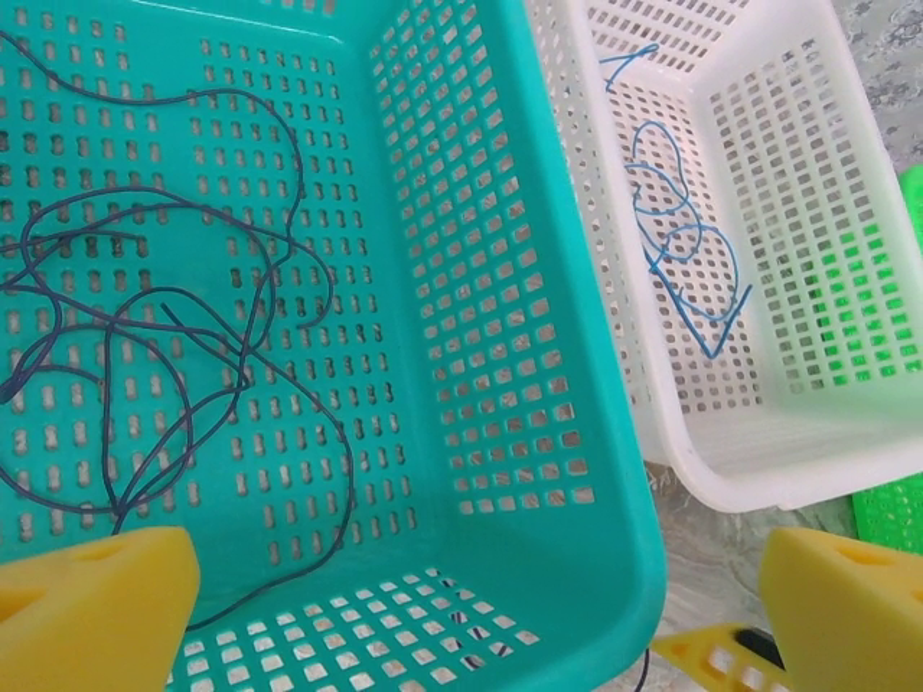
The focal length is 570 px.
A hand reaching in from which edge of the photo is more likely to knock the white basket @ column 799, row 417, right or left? right
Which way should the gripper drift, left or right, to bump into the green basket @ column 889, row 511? right
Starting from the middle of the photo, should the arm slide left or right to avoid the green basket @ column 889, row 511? left
